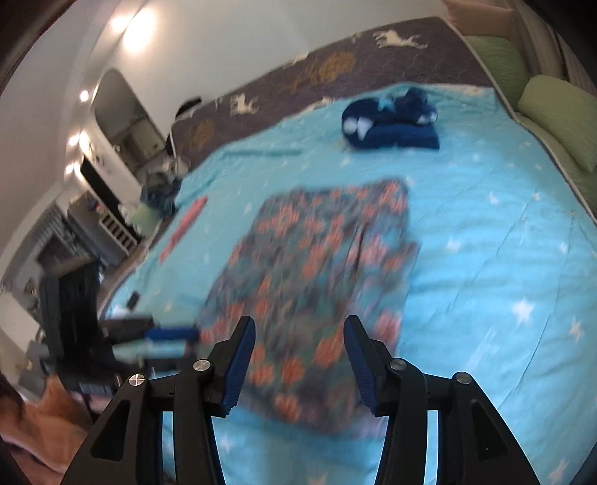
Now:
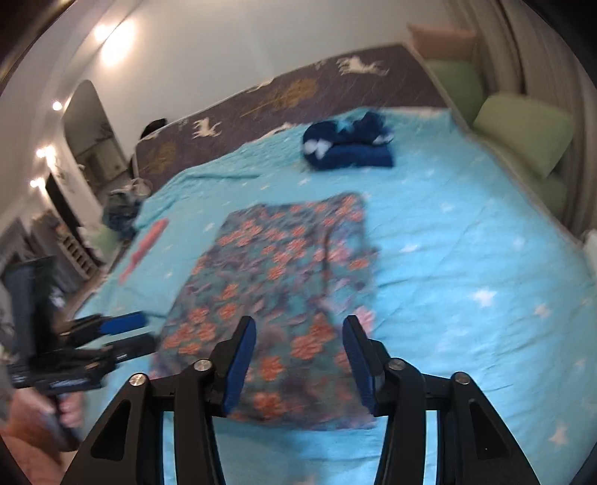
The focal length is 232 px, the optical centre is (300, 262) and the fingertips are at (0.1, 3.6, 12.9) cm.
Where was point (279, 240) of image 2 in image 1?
[316, 231]
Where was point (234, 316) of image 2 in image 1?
[266, 315]
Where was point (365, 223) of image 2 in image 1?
[407, 215]
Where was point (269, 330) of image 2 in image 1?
[295, 332]
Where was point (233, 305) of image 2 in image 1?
[266, 302]
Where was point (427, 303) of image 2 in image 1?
[464, 313]
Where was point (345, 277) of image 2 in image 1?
[376, 276]
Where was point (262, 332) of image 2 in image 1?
[288, 334]
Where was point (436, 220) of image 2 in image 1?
[482, 214]
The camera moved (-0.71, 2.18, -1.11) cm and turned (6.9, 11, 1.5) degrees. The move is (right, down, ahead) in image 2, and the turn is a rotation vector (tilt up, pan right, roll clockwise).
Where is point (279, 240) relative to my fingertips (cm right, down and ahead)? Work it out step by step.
In image 1: (316, 231)
Lens distortion: small
Without the rotation = (316, 231) rotated by (-6.9, -11, -1.5) degrees = (271, 259)
Shift in y = 259 - 240 = 19 px
Pixels from centre = 259 - 262 = -3 px
Depth = (focal length * move down - pixels from centre * move ahead) / shift = (232 * 2.18 - (-3) * (-1.11)) / 19 = (505.76 - 3.33) / 19 = 502.43 / 19 = 26.4 cm
Right of the camera = (x - centre x) * depth / focal length = (279 - 300) * 26.4 / 232 = -2.4 cm
Down from the camera = (y - centre y) * depth / focal length = (240 - 262) * 26.4 / 232 = -2.5 cm
From the fingertips = (right, down, depth) - fingertips = (-2.4, -2.5, 26.4) - (0.1, 3.6, 12.9) = (-2.5, -6.1, 13.5) cm
Between the fingers? no
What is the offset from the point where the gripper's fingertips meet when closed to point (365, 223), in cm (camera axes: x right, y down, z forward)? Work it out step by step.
In image 1: (407, 215)
Lens distortion: too large to triangulate
Depth by eye ≈ 28.1 cm
Right of the camera ≈ 8.2 cm
Down from the camera ≈ -5.0 cm
From the fingertips = (right, down, depth) - fingertips = (8.2, -5.0, 28.1) - (0.1, 3.6, 12.9) = (8.1, -8.6, 15.2) cm
Between the fingers? no
